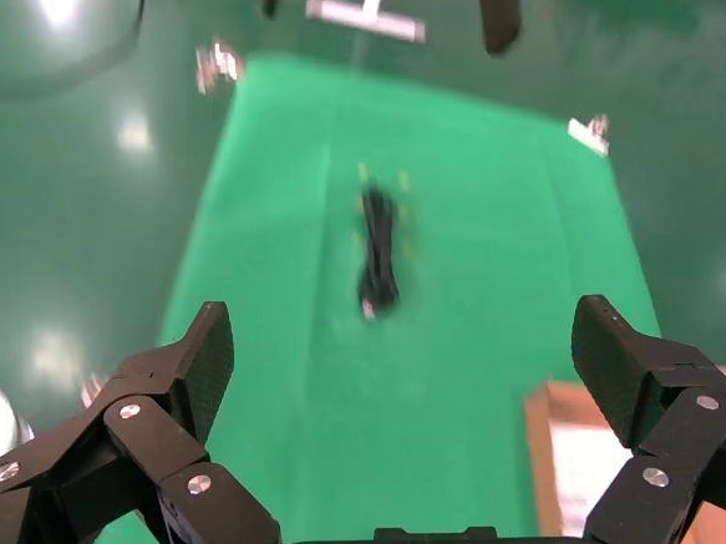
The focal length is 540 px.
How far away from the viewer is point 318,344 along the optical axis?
22.23 inches

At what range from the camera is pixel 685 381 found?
0.106 meters

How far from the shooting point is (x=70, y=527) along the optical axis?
0.092 metres

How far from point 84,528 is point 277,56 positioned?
0.815m

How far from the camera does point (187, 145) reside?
678mm

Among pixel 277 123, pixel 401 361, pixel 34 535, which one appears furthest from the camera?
pixel 277 123

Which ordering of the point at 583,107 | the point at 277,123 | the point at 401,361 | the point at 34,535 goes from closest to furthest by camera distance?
the point at 34,535 < the point at 401,361 < the point at 277,123 < the point at 583,107

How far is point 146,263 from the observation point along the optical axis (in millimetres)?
572

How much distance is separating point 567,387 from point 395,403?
185mm

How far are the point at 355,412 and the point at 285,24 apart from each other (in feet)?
2.100

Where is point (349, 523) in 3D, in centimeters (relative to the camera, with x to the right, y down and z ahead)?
(-1.2, 22.2, 47.2)

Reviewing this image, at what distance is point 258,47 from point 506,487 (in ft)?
2.257

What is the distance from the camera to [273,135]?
2.375 ft

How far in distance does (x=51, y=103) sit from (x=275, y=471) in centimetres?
52.0

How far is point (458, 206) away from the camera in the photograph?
730 millimetres

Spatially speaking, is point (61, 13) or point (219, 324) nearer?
point (219, 324)

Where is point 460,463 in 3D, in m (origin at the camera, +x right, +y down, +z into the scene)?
(0.095, 0.189, 0.528)

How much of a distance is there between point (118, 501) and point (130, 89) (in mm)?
718

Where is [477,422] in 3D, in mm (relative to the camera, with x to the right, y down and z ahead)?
(118, 156, 557)

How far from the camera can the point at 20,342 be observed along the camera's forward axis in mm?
494

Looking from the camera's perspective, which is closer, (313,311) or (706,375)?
(706,375)

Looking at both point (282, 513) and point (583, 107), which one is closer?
point (282, 513)

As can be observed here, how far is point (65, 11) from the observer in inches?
29.98
